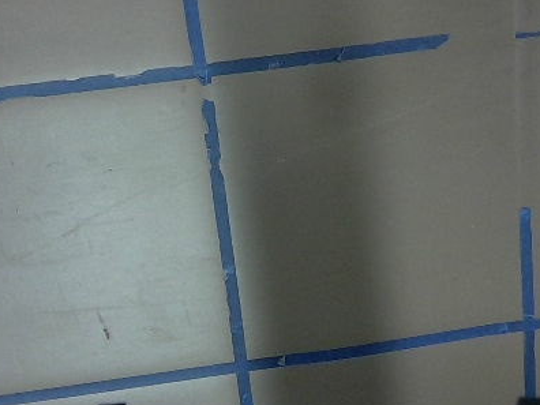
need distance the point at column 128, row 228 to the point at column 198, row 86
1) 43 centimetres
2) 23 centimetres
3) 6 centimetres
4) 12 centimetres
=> 4) 12 centimetres
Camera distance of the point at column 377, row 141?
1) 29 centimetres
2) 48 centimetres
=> 2) 48 centimetres
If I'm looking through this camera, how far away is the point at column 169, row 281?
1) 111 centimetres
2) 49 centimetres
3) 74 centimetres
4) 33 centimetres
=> 2) 49 centimetres
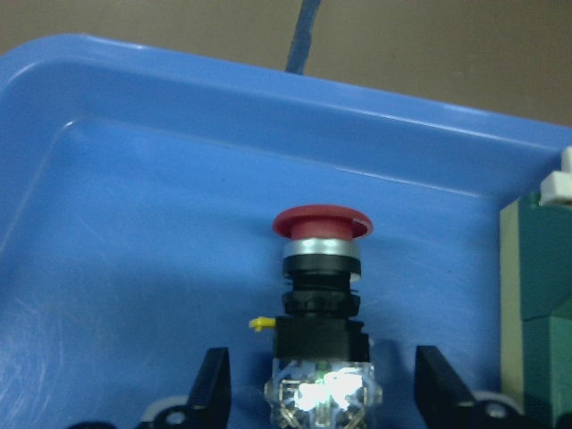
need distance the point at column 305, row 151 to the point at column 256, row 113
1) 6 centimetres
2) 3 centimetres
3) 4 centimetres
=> 2) 3 centimetres
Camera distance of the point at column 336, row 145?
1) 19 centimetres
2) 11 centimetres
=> 1) 19 centimetres
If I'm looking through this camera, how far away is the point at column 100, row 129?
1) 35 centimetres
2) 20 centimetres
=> 2) 20 centimetres
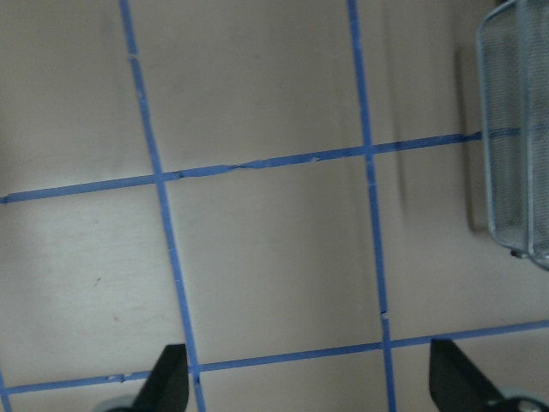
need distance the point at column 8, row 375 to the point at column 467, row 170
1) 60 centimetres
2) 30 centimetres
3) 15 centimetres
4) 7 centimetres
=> 1) 60 centimetres
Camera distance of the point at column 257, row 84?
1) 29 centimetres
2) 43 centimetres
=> 2) 43 centimetres
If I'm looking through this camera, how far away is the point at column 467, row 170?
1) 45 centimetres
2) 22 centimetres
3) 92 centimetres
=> 1) 45 centimetres
